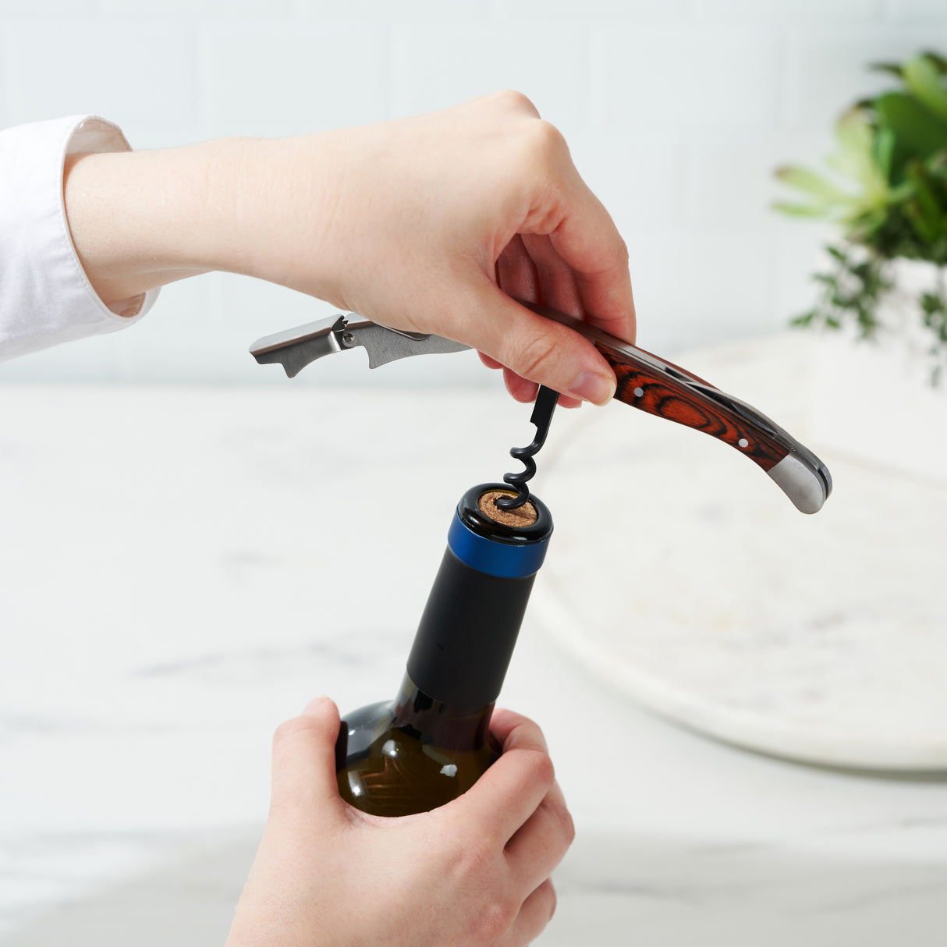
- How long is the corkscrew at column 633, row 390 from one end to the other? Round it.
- 0.18 m.
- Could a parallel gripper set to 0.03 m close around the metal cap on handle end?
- Yes.
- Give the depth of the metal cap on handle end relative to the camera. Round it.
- 0.45 m.
